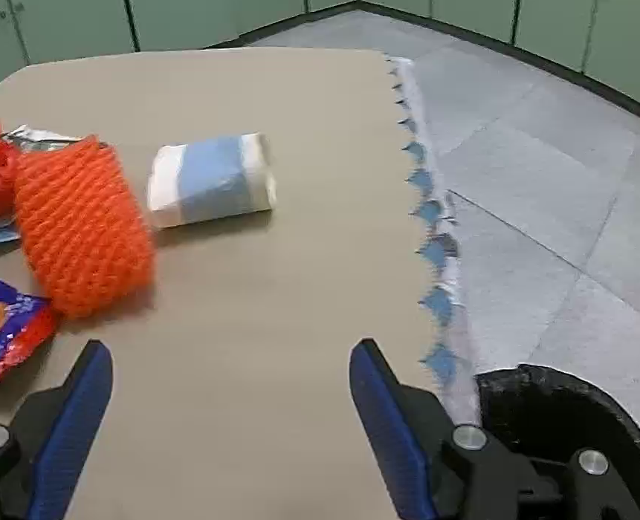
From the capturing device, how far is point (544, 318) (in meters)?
0.855

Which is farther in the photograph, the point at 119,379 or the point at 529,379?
the point at 529,379

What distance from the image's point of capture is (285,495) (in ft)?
0.576

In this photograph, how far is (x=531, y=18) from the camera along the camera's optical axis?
64.52 inches

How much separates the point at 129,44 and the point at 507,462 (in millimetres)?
1806

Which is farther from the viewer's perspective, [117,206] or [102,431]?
[117,206]

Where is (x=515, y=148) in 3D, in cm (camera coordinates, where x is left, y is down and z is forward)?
(-61.1, -32.4, 127.9)

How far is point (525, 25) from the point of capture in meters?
1.676

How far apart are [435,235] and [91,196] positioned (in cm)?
20.6

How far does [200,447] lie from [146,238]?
0.378 feet

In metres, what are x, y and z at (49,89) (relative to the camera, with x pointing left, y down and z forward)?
(0.327, -0.212, 0.461)

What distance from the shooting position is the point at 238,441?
0.628ft

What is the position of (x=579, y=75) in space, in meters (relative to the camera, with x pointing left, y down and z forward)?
(-1.165, -0.756, 1.628)

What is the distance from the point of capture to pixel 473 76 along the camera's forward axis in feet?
5.382

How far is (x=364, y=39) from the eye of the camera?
1.900 metres

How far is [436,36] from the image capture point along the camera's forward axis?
1970 millimetres

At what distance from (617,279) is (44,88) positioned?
1183mm

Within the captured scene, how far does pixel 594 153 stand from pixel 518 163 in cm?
35.1

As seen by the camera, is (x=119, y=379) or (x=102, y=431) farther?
(x=119, y=379)

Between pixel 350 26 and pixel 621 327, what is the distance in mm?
1833

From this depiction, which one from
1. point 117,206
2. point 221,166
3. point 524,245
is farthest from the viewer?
point 524,245

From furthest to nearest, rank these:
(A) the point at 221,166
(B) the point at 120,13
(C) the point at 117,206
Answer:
1. (B) the point at 120,13
2. (A) the point at 221,166
3. (C) the point at 117,206

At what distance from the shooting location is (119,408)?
19.8 centimetres
